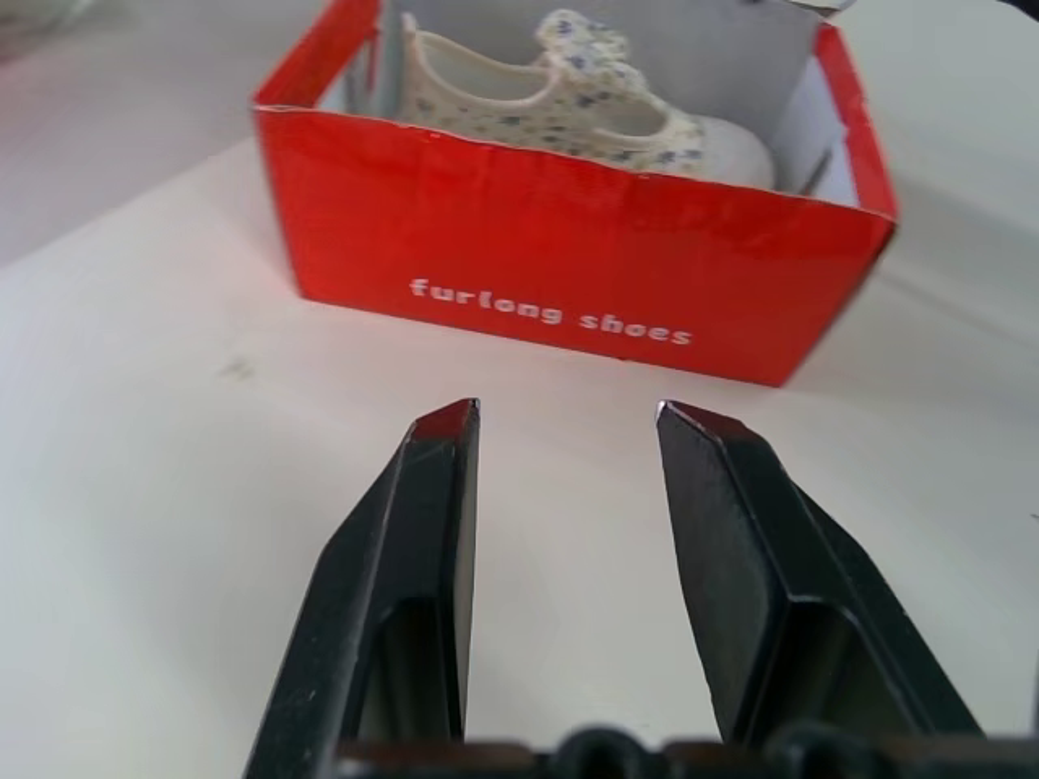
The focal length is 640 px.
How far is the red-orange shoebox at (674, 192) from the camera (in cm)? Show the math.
Physical span ≈ 20.1 cm
Edges: (275, 192), (892, 192)
Apparent span = 892 - 275 = 617 px
Distance from the camera = focal length × physical span / apparent span = 640 × 20.1 / 617 = 20.8 cm
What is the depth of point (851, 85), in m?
0.24
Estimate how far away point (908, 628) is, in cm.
6.3
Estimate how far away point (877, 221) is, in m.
0.19
